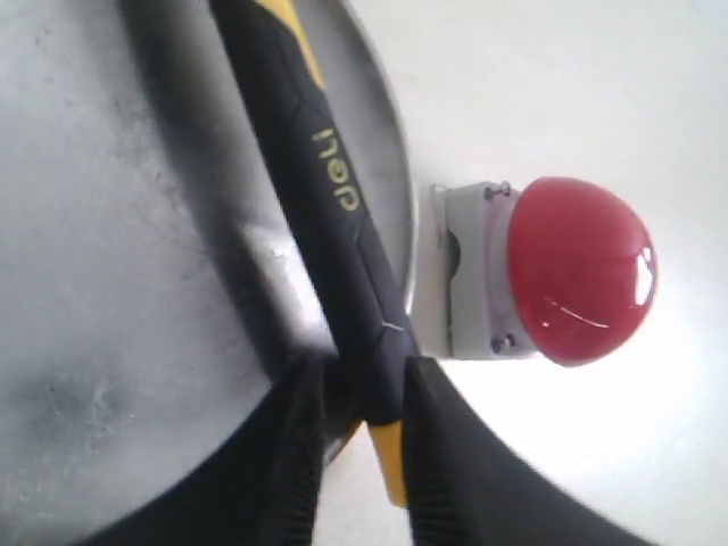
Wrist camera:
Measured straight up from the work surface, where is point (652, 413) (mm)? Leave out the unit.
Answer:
0
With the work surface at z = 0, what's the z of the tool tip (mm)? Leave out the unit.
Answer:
78
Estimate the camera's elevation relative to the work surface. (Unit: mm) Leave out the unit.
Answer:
165
